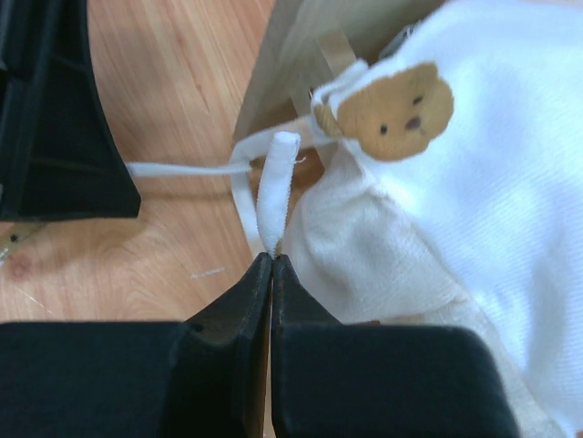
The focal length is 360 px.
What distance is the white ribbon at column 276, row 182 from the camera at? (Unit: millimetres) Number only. 126
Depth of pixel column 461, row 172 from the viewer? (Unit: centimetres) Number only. 11.2
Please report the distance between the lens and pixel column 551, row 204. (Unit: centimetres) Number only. 10.1
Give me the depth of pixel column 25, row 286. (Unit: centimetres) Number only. 19.8
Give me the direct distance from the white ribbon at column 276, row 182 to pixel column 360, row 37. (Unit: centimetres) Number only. 7.7
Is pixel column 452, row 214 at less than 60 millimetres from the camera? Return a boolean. false
